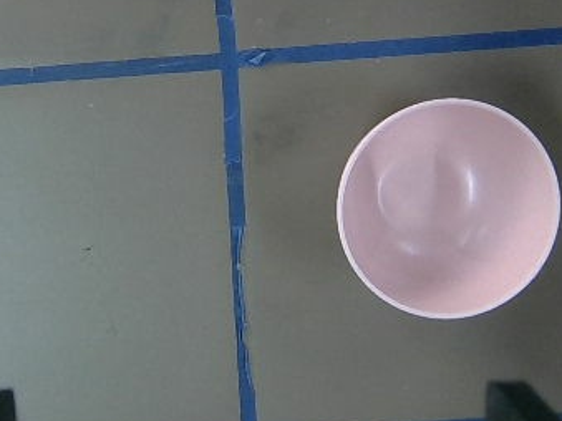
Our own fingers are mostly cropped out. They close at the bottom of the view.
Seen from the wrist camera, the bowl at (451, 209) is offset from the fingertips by 14.2 cm right.
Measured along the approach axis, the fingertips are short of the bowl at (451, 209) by 29.8 cm.
